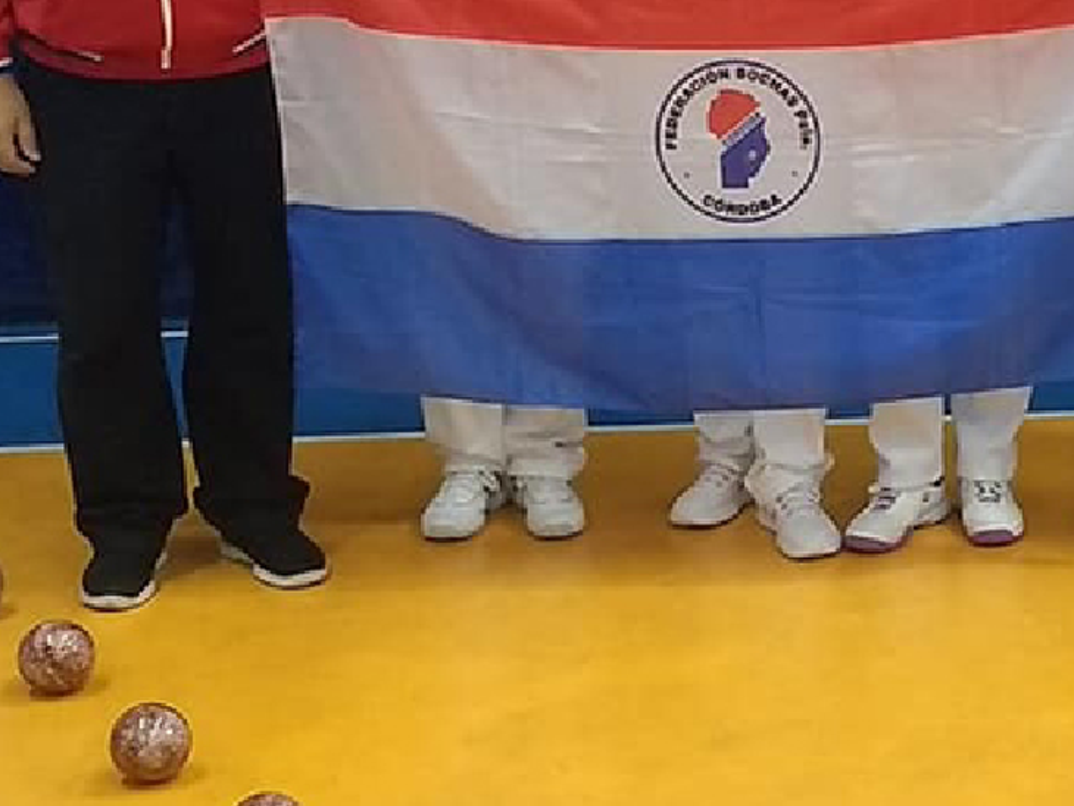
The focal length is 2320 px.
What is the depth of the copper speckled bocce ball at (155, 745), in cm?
312.3
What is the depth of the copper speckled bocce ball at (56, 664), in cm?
339.6
